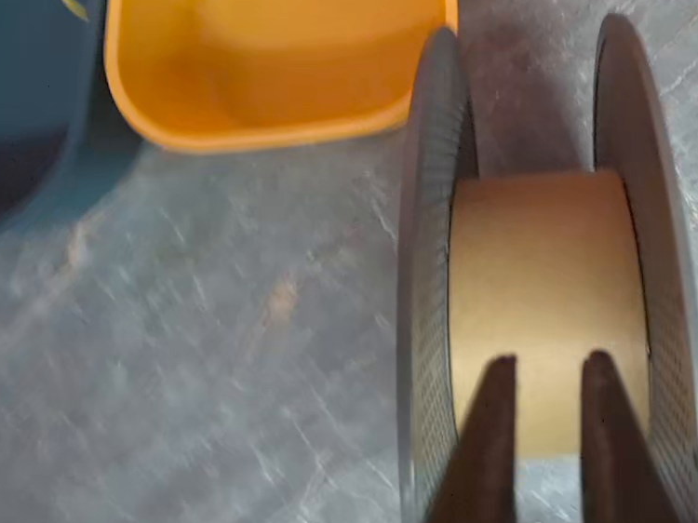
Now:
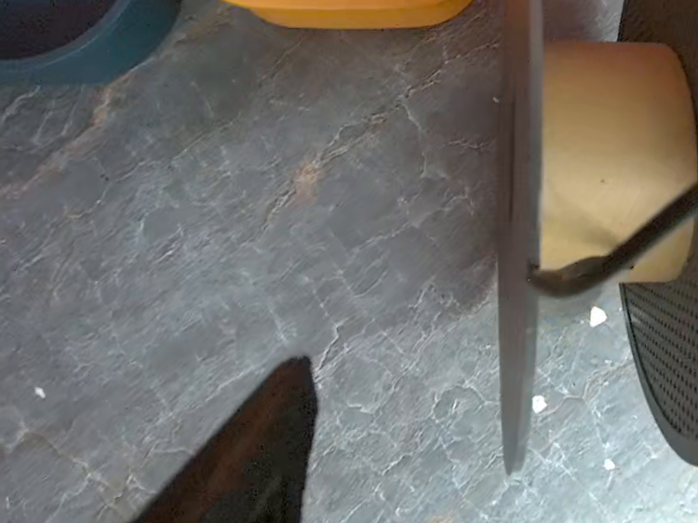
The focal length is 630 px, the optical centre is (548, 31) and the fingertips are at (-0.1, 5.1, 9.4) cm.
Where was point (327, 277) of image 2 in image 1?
[308, 408]
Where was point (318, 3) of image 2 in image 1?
[263, 134]
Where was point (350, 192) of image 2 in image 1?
[327, 314]
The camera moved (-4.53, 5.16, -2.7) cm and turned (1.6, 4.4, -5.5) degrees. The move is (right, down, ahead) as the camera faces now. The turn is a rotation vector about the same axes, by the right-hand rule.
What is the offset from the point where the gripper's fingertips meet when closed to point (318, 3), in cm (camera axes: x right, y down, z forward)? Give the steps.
In image 1: (263, 134)
Lens distortion: small
With the camera's turn undone = (263, 134) rotated by (-1.6, -4.4, 5.5) degrees = (191, 125)
Shift in x = 191 - 318 = -127 px
Pixels from centre = 191 - 548 = -357 px
Depth = (focal length * move right - pixels from centre * move ahead) / shift = (630 * (-4.53) - (-357) * (-2.7)) / (-127) = (-2853.9 - 963.9) / (-127) = -3817.8 / (-127) = 30.1 cm
Right of the camera = (x - centre x) * depth / focal length = (318 - 548) * 30.1 / 630 = -11.0 cm
Down from the camera = (y - centre y) * depth / focal length = (3 - 31) * 30.1 / 630 = -1.3 cm
From the fingertips = (right, down, depth) - fingertips = (-11.0, -1.3, 30.1) - (-0.1, 5.1, 9.4) = (-10.9, -6.4, 20.7) cm
Between the fingers? no
